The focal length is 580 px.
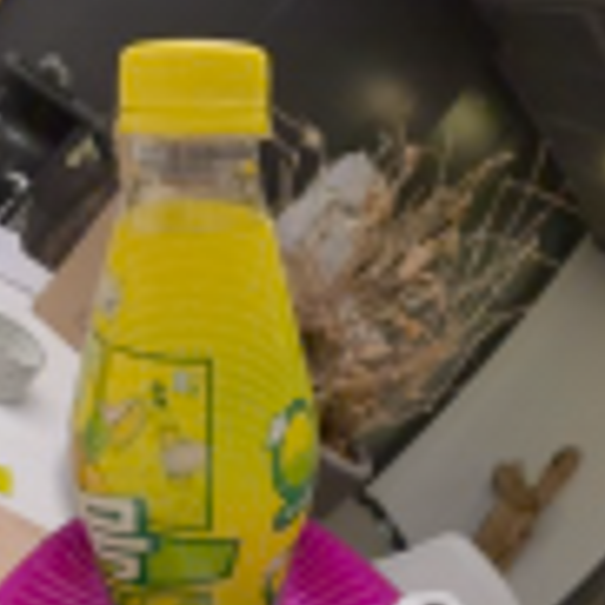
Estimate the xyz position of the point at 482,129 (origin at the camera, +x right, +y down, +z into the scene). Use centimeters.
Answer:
(113.2, -103.2, 334.0)

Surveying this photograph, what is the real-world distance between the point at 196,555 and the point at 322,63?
107.60 inches

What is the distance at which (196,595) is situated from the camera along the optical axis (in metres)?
0.11

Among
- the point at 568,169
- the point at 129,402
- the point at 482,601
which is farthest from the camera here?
the point at 568,169

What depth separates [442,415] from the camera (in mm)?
4184

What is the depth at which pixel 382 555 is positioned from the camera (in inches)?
138.42

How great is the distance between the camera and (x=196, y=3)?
2.23 metres

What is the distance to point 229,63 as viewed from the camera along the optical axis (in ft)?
0.33

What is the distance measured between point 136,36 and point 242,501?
2461mm

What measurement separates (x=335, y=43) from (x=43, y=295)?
2.24 m

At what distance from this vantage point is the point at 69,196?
6.247 ft

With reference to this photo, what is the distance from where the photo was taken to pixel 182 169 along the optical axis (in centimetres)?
10.2

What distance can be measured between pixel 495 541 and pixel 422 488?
0.98 meters

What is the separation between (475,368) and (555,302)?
0.79m

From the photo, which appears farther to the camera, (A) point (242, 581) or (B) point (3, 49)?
(B) point (3, 49)

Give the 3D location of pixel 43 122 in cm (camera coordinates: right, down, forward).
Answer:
(-98.8, -70.7, 202.8)

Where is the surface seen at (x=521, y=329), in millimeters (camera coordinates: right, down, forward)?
(1665, 200, 4156)

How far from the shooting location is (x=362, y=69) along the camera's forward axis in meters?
2.67

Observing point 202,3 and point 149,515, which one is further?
point 202,3

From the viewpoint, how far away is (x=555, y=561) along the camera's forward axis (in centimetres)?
314.0

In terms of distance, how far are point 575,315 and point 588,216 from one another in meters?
0.74

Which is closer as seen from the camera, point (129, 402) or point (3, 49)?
point (129, 402)

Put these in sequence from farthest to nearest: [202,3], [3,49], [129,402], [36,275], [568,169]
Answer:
[568,169]
[202,3]
[3,49]
[36,275]
[129,402]
